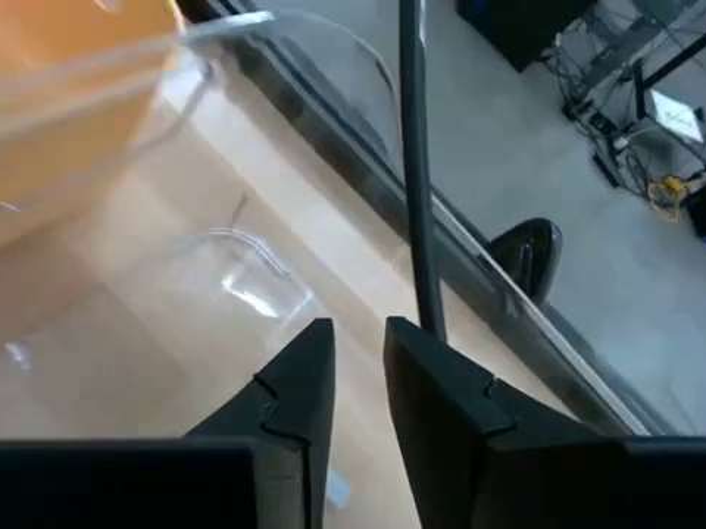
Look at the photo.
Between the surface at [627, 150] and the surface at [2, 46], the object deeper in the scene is the surface at [627, 150].
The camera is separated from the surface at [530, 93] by 8 feet.
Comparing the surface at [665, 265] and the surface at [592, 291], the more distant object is the surface at [665, 265].
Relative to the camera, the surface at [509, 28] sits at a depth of 7 feet.
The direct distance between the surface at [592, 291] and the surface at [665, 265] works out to 2 feet.
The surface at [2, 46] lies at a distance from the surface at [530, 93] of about 8 feet.
